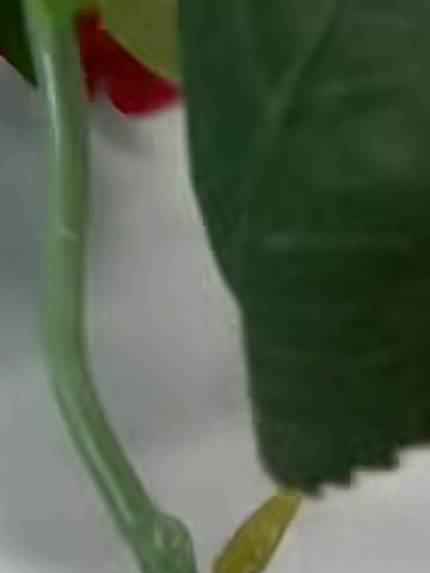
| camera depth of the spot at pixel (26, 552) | 11.1 centimeters |
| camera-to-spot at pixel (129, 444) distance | 10.7 centimeters |
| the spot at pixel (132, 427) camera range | 10.7 centimeters |
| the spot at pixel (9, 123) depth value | 11.0 centimeters |
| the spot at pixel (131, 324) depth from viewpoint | 10.7 centimeters |
